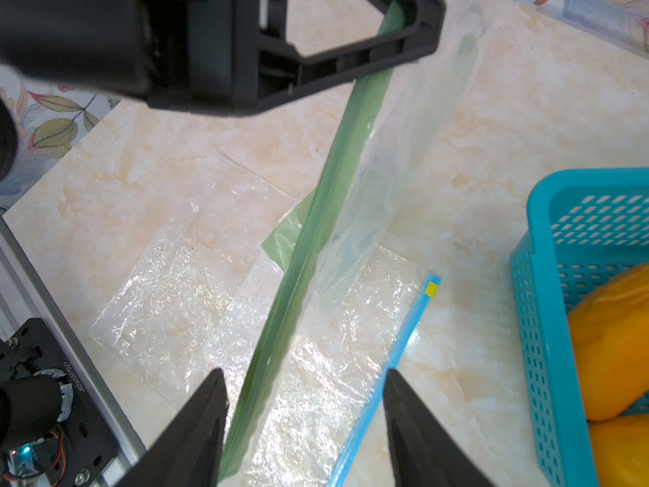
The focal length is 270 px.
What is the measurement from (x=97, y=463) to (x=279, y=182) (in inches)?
13.97

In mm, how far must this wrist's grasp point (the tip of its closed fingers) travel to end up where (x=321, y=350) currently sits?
212

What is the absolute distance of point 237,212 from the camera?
13.62 inches

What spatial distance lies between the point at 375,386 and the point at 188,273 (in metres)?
0.249

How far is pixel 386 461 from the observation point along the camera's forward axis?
273 mm

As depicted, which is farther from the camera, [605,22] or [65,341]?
[605,22]

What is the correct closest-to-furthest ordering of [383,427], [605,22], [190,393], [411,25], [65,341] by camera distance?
[411,25] → [383,427] → [190,393] → [65,341] → [605,22]

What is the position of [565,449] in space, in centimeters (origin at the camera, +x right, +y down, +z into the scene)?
(14.6, 11.7, 17.9)

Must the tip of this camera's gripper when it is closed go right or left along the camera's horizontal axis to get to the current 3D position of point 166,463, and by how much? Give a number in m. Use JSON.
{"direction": "left", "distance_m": 0.030}

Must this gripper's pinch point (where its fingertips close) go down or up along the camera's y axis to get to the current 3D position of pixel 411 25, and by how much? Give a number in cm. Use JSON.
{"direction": "up", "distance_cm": 11.4}

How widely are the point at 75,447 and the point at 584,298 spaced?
1.748 ft

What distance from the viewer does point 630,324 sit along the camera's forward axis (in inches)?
8.89

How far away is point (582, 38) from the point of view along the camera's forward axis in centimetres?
36.2

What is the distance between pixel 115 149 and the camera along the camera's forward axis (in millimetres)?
388

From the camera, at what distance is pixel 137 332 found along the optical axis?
320 millimetres

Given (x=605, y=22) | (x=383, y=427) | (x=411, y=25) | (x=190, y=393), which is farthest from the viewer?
(x=605, y=22)

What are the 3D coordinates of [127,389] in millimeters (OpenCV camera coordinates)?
(-229, 157, 307)

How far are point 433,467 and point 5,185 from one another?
0.647 meters

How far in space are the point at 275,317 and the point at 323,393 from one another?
0.732 feet

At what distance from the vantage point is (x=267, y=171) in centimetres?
35.6

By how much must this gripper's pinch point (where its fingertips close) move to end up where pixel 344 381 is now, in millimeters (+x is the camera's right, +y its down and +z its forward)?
(25, 87, 195)

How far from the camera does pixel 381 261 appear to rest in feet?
1.038

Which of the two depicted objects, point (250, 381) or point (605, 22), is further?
point (605, 22)

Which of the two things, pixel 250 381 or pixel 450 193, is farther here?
pixel 450 193

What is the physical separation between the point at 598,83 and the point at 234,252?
0.486 metres

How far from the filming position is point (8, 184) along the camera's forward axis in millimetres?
403

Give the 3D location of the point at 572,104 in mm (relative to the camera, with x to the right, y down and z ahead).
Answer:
(299, -157, 342)
